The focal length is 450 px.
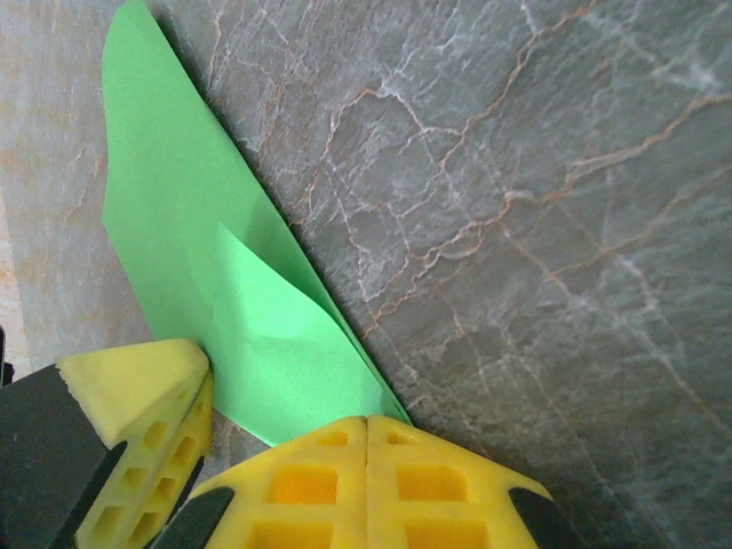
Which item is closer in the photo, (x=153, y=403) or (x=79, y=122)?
(x=153, y=403)

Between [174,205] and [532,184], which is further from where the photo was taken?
[174,205]

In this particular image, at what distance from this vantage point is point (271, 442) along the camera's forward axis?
122 millimetres

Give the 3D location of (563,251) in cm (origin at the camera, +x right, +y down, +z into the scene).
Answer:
(2.7, -0.3, 6.3)

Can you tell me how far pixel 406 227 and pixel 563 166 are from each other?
3.0 cm

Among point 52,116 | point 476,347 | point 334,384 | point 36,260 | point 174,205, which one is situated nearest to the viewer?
point 476,347

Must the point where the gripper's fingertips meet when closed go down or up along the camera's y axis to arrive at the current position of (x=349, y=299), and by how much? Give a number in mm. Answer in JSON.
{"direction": "up", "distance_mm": 29}

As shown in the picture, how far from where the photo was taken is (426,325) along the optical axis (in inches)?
3.26

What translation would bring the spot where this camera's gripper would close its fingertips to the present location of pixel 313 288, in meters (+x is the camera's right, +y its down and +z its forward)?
(-0.013, -0.031, 0.010)

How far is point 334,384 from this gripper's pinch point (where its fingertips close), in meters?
0.015

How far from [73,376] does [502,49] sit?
0.139 meters

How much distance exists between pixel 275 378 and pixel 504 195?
0.076 m

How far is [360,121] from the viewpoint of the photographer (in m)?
0.089

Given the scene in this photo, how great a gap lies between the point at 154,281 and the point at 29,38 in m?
0.258

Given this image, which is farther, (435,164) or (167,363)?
(167,363)

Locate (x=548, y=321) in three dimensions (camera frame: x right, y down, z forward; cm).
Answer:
(2.6, 0.8, 6.6)

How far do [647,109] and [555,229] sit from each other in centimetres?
1.8

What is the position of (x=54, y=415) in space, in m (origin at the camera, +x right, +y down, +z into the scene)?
(-0.089, 0.041, 0.124)

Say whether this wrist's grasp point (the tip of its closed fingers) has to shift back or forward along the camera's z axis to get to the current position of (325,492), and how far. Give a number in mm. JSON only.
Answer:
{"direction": "back", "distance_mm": 20}

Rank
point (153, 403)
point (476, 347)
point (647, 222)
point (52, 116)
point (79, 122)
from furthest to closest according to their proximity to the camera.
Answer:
point (52, 116), point (79, 122), point (153, 403), point (476, 347), point (647, 222)

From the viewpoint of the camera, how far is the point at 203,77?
0.133 m

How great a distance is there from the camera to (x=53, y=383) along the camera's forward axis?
0.424 ft

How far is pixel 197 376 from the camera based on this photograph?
0.144 meters

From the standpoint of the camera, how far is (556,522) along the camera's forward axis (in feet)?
0.187

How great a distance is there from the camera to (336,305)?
101mm

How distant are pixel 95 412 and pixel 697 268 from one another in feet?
0.461

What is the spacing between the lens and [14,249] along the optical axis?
49.2 centimetres
